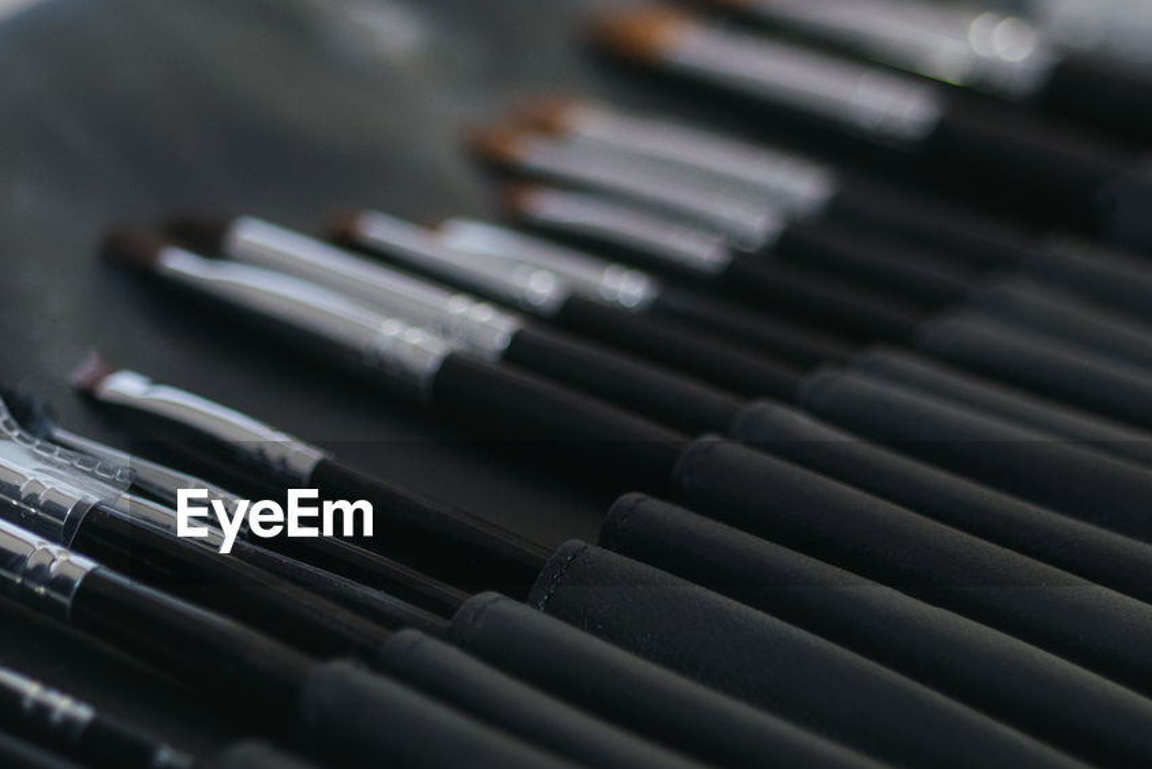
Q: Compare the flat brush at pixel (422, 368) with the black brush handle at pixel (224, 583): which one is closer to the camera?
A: The black brush handle, I think.
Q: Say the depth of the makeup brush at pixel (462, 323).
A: Roughly 314 millimetres from the viewpoint.
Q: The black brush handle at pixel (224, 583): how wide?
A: That'd be about 6 millimetres.
